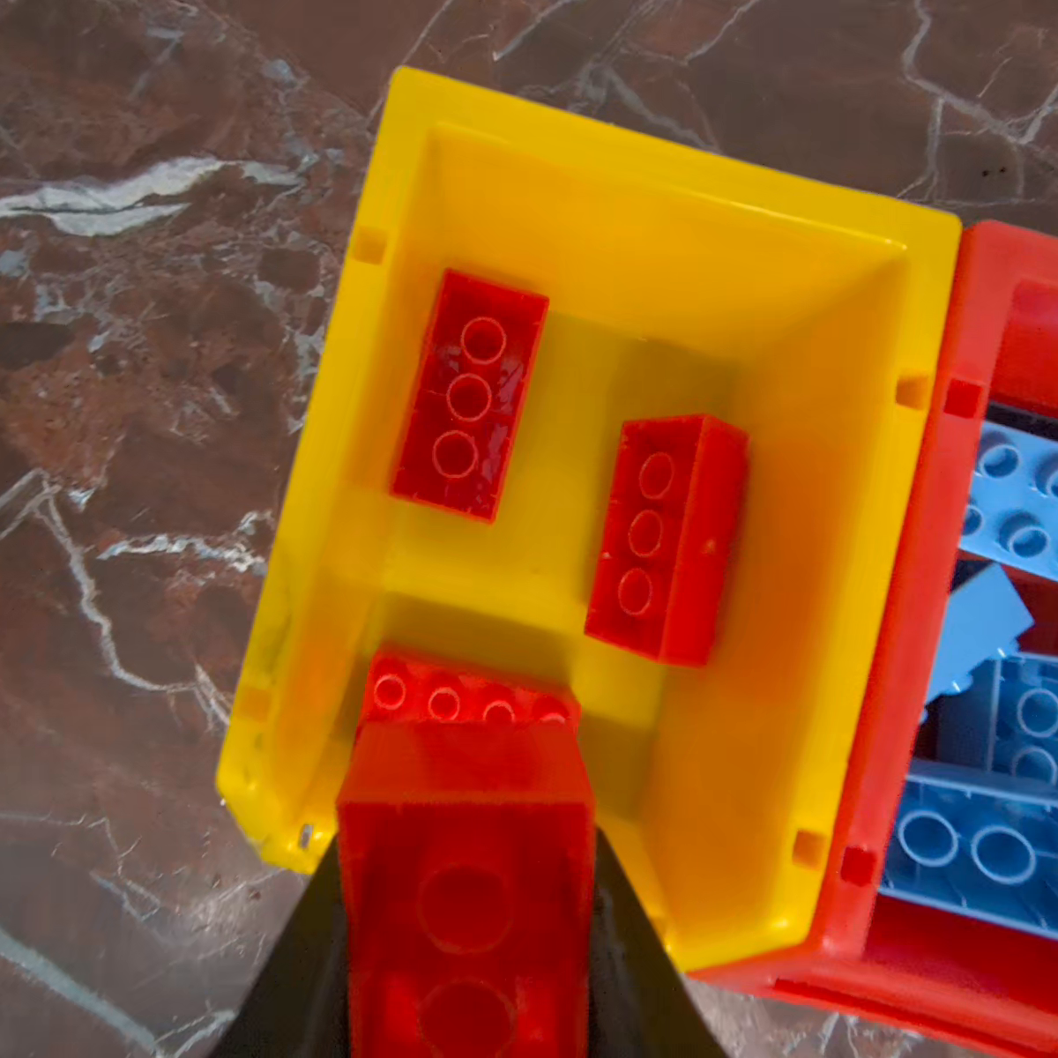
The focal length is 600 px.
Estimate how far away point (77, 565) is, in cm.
19.7
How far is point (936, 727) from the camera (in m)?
0.190
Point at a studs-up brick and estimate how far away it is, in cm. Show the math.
Position in the image: (681, 465)
Edge pixels: (604, 524), (732, 547)
Size in pixels = sqrt((732 - 604)**2 + (547 - 524)**2) = 130 px
Actual size ~ 3.6 cm
Distance = focal length * actual size / size in pixels = 600 * 3.6 / 130 = 16.6 cm
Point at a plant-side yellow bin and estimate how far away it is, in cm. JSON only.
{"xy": [746, 292], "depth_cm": 14.9}
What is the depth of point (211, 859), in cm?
19.6
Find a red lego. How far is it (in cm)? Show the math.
Position in the image: (464, 802)
Edge pixels: (343, 890), (592, 890)
Size in pixels = 592 - 343 = 249 px
Actual size ~ 3.0 cm
Distance = focal length * actual size / size in pixels = 600 * 3.0 / 249 = 7.2 cm
